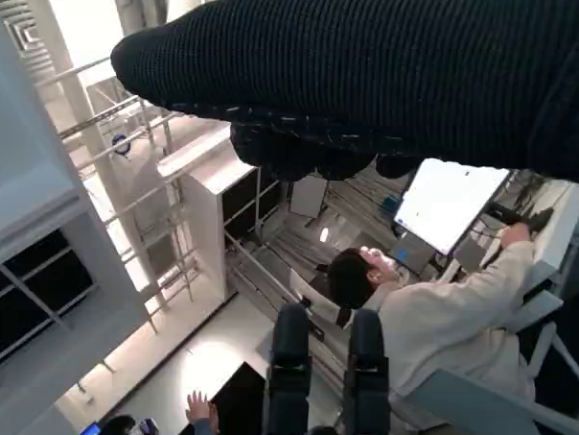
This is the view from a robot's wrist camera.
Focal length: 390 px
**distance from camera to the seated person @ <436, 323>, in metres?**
0.903 metres

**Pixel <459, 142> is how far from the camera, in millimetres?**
65 millimetres

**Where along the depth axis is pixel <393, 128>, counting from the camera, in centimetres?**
6.9 centimetres

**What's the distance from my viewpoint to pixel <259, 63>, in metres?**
0.073 metres

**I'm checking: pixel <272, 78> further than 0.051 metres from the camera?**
yes

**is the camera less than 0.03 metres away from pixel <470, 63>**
no

